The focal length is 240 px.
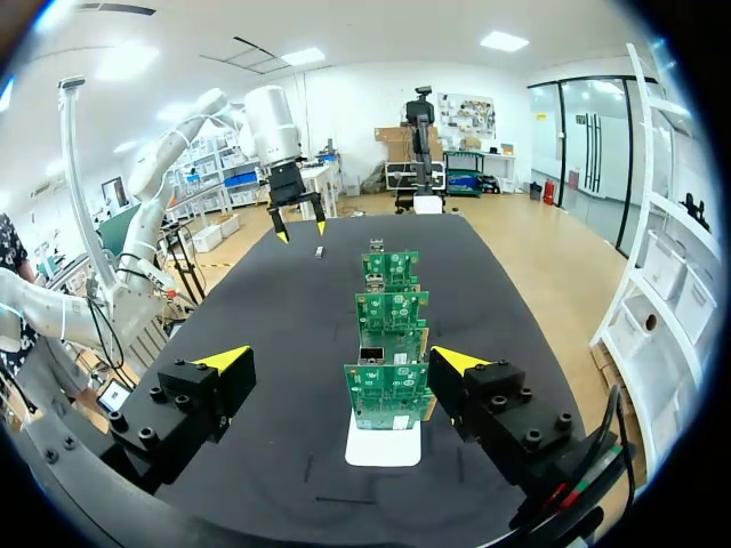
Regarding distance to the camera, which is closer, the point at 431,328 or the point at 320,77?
the point at 431,328

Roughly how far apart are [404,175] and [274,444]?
143.65 inches

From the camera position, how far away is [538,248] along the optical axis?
6.247 feet

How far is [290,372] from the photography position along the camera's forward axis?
31.0cm

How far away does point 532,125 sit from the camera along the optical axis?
10.073 ft

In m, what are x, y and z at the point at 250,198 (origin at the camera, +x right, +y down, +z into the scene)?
(-2.021, -1.384, 4.498)

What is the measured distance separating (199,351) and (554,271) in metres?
2.379

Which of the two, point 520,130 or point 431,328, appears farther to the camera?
point 520,130

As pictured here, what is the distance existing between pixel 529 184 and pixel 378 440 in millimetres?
5223

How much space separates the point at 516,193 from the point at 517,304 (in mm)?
4469

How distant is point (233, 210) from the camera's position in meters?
4.551

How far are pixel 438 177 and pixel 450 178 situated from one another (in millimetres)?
431

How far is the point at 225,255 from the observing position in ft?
8.691

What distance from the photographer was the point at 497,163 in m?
3.639

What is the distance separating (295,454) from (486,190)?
443.3cm

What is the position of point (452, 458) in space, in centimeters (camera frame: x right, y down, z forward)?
(10.8, 20.3, 17.6)

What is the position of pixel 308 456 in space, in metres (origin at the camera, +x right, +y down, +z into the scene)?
(-0.045, 0.208, 0.200)

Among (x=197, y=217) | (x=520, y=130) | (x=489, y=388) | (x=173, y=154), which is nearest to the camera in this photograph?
(x=489, y=388)

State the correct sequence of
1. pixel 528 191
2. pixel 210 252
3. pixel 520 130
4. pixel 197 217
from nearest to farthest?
1. pixel 210 252
2. pixel 520 130
3. pixel 528 191
4. pixel 197 217

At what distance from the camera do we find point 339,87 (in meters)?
3.372

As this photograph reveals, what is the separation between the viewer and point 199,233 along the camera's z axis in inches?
115.72

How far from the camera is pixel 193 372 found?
0.206ft

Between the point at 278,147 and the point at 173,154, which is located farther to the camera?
the point at 173,154
